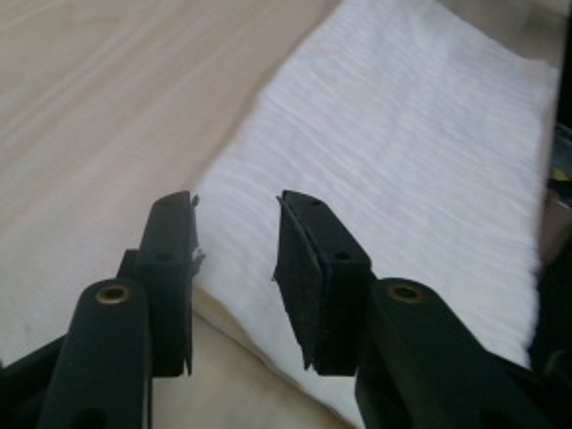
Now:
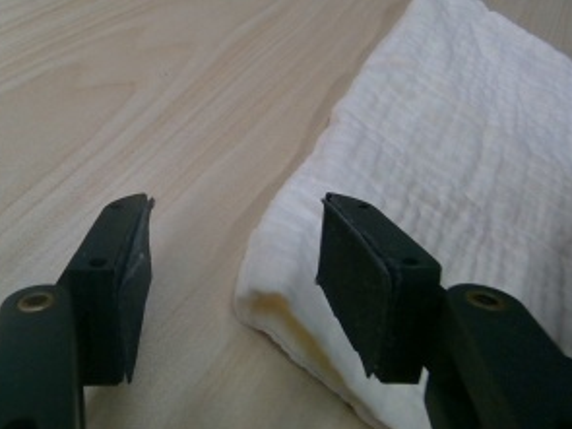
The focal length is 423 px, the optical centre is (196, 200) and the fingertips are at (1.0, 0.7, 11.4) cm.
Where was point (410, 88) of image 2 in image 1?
[333, 73]
